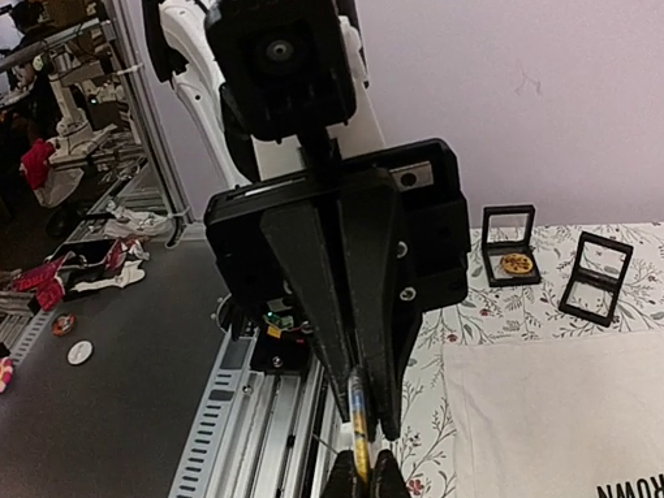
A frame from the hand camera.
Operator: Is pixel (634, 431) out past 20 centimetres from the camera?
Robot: Yes.
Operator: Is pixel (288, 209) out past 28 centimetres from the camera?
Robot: No.
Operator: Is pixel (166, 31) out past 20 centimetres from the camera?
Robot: Yes.
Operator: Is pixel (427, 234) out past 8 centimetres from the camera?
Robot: Yes.
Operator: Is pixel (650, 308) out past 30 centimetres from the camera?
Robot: Yes.
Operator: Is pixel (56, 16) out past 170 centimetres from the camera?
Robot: Yes.
